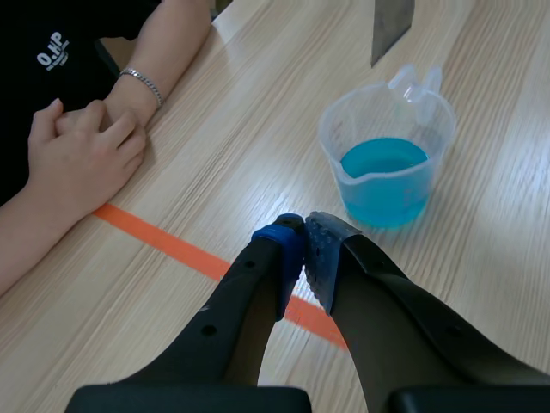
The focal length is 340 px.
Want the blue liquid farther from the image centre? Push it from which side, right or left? left
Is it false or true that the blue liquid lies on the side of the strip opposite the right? false
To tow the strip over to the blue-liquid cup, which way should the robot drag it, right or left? right
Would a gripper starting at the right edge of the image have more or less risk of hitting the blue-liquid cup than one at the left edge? more
